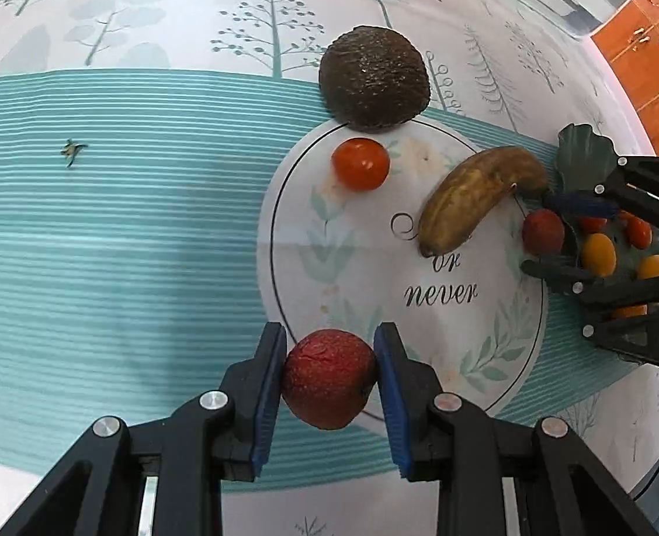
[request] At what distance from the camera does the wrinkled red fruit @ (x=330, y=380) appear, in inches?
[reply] 4.0
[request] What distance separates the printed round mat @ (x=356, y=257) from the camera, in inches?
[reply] 7.3
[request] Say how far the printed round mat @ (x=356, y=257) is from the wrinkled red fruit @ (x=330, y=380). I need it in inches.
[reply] 3.7
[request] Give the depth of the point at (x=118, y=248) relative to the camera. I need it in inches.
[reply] 5.8
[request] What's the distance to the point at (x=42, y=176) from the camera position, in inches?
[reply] 5.5
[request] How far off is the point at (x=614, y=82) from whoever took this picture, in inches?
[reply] 18.3
